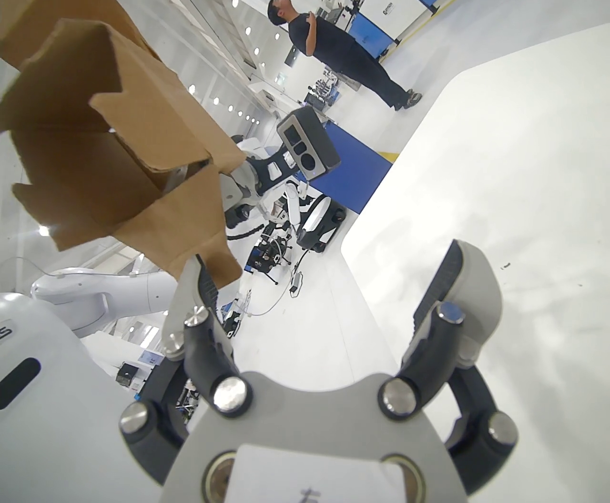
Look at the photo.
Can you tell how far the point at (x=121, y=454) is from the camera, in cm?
Around 26.1 cm.
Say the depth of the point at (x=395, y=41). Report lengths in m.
Estimated at 4.092 m.
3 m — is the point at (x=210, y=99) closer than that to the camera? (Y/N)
N
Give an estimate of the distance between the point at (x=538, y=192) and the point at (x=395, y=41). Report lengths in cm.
approx 542.0 cm
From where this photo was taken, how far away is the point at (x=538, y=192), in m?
About 0.285 m from the camera.
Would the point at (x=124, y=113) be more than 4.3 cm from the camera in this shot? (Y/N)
Y
